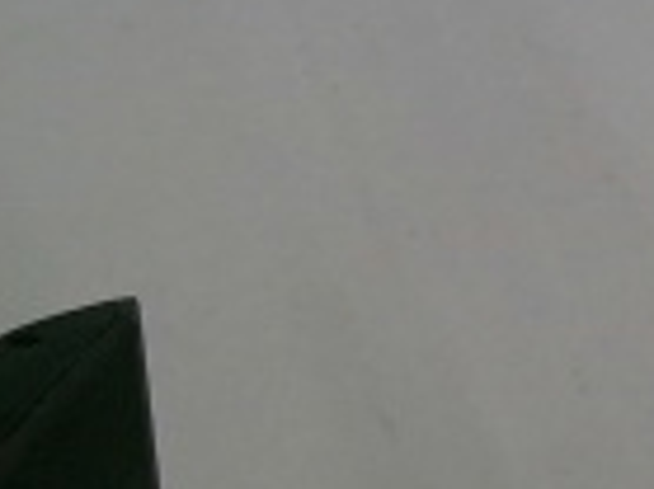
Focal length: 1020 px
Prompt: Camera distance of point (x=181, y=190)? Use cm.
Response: 29.4 cm.

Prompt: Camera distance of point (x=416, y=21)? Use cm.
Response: 30.7 cm.

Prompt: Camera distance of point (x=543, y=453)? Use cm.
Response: 26.2 cm.

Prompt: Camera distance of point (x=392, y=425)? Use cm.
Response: 26.8 cm.

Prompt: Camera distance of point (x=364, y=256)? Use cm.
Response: 28.4 cm.

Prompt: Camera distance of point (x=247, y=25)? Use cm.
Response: 31.0 cm.

